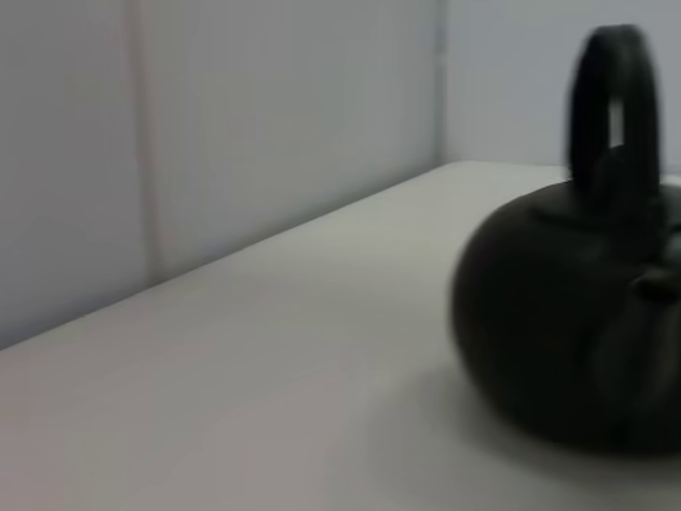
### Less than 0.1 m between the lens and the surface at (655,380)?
No

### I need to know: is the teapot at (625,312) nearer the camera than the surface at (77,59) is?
Yes

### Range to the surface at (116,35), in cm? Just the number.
49.9

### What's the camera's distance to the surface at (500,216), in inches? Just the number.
13.9

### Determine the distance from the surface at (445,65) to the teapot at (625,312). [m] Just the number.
0.623

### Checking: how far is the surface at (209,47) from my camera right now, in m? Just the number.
0.567

